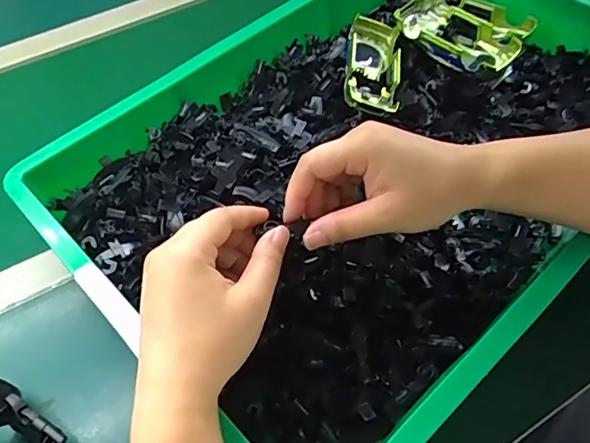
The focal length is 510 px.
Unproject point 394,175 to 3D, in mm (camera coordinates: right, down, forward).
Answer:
(60, -28, 309)

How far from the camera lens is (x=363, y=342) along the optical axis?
0.363 meters

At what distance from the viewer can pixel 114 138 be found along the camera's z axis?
0.475m

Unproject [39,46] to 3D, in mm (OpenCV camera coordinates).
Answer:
(-318, -218, 632)

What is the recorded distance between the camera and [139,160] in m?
0.442

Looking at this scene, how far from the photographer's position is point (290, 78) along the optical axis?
1.753 ft

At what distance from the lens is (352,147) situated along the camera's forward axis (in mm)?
311

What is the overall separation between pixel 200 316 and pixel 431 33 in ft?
1.311

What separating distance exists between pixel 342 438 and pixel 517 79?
377mm

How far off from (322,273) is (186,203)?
122mm

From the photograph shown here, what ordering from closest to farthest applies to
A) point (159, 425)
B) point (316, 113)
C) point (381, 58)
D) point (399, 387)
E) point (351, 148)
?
point (159, 425)
point (351, 148)
point (399, 387)
point (316, 113)
point (381, 58)

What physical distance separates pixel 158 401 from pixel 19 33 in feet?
4.663

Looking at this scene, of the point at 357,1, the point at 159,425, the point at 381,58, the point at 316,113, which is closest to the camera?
the point at 159,425

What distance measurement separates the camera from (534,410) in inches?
18.18

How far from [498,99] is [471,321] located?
0.790ft

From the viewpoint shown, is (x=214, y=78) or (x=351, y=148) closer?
(x=351, y=148)

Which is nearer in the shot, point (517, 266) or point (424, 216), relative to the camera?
point (424, 216)

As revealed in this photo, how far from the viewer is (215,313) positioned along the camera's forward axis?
271mm

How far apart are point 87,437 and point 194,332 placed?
0.181m

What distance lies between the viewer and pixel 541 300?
33.5 cm

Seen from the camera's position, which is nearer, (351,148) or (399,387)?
(351,148)

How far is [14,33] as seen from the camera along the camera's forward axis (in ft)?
4.461

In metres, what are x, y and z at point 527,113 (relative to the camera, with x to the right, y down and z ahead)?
(0.226, -0.105, 0.499)
